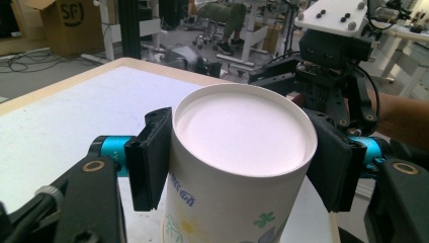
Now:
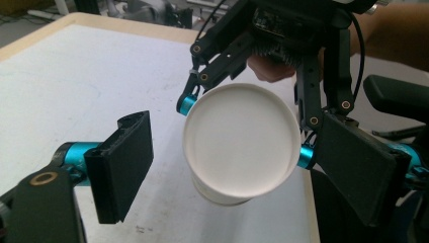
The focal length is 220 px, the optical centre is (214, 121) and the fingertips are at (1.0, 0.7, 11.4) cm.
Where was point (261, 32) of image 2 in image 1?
[300, 73]
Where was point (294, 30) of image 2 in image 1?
[323, 72]
